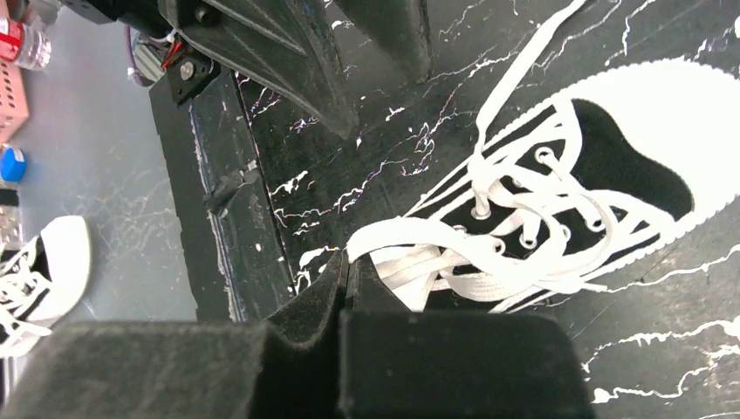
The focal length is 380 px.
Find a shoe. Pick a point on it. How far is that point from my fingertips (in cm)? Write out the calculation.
Where the fingertips would meet: pixel (350, 258), depth ≈ 14.9 cm
Shoe: pixel (586, 185), depth ≈ 17.3 cm
Forward = object depth - fingertip depth = 17.3 - 14.9 = 2.4 cm
Right of the fingertips ≈ 10.7 cm
Down from the fingertips ≈ -3.0 cm
Total distance = √(forward² + right² + down²) = √(2.4² + 10.7² + (-3.0)²) = 11.4 cm
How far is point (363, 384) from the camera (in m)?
0.03
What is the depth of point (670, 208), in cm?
15.7
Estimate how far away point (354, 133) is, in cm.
29.1
